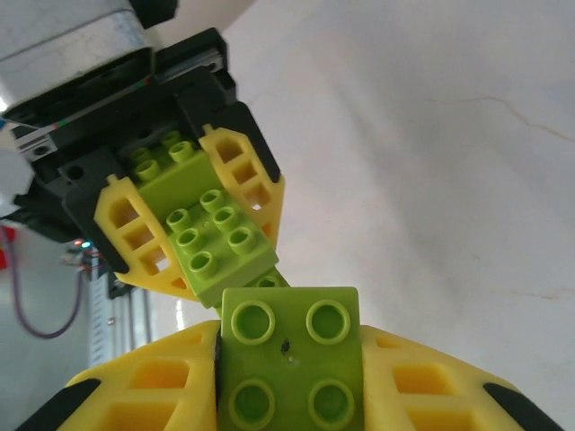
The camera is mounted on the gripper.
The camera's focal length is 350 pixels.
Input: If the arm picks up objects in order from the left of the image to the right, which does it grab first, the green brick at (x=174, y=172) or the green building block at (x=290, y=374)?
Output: The green brick
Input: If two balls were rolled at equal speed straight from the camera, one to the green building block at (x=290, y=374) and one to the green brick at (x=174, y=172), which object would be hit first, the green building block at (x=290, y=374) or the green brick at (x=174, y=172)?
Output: The green building block
